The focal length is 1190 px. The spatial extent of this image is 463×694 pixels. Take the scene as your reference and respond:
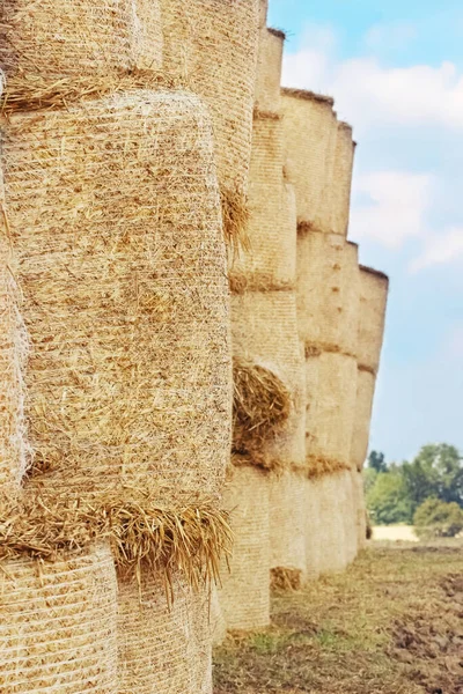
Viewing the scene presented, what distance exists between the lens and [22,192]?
486cm

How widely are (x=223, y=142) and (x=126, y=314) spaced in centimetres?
228

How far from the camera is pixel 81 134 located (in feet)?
16.1

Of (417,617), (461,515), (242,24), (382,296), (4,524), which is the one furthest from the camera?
(461,515)

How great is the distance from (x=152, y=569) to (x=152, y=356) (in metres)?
0.96

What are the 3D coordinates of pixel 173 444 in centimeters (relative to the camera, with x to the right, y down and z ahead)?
(-25, 42, 516)

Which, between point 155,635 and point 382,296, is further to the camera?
point 382,296

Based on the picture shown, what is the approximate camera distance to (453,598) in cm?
1342

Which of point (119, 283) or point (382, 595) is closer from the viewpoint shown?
point (119, 283)

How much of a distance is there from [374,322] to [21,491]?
15.8 metres

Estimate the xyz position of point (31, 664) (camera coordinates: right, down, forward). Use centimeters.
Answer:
(-69, 110, 411)

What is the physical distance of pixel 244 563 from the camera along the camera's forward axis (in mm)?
10406

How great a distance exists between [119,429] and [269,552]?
652 centimetres

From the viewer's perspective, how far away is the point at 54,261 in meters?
4.88

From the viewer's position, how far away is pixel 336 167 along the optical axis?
1669cm

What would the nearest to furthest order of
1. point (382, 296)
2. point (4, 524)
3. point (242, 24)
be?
point (4, 524)
point (242, 24)
point (382, 296)

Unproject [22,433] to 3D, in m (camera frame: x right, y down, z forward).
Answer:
(-0.81, 0.33, 4.61)

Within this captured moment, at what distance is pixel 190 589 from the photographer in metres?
5.67

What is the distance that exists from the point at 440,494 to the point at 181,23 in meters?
52.1

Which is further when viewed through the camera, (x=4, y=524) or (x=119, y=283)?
(x=119, y=283)

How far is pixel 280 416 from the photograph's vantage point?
402 inches

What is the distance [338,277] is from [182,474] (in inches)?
412

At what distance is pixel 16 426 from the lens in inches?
175
